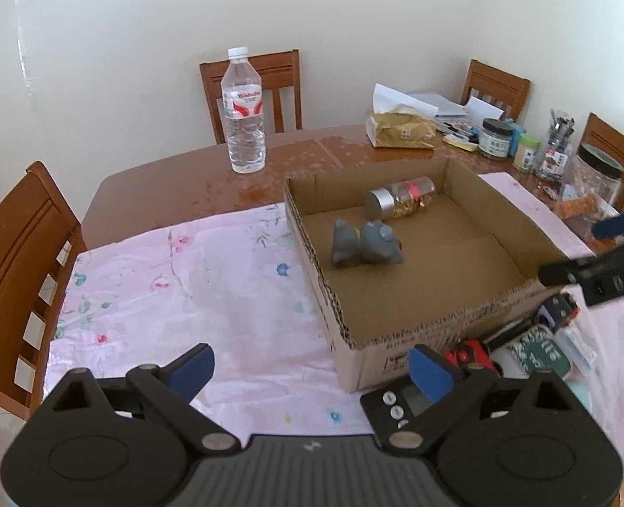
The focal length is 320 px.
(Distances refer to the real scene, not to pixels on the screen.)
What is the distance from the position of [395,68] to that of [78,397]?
155.0 cm

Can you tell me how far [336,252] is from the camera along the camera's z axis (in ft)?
1.021

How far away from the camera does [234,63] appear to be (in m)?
0.422

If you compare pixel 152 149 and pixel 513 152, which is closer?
pixel 513 152

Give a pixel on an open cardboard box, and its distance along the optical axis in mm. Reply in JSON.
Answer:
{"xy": [324, 284], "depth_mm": 231}

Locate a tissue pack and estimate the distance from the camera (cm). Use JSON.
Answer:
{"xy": [401, 129], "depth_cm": 57.2}

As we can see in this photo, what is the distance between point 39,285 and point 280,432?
44.0 centimetres

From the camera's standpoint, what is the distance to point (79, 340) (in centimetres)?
27.1

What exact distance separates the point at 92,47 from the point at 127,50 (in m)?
0.150

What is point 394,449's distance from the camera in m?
0.054

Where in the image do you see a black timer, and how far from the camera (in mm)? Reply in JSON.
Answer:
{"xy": [395, 407], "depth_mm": 221}

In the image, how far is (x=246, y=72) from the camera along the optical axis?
43.2 centimetres

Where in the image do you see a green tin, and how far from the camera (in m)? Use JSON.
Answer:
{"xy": [537, 348], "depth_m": 0.213}

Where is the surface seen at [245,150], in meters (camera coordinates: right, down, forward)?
(-0.111, -0.172, 0.506)

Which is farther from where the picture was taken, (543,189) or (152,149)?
(152,149)

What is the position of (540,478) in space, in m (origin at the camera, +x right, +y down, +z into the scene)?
(0.043, 0.041, 0.036)

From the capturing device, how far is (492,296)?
0.293 meters

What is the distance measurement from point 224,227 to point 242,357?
0.642 ft

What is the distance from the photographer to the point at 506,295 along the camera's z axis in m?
0.212

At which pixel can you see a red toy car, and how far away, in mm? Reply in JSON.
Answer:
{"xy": [469, 354], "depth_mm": 211}

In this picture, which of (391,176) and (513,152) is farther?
(513,152)

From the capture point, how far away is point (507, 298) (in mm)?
215

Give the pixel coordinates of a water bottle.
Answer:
(243, 112)
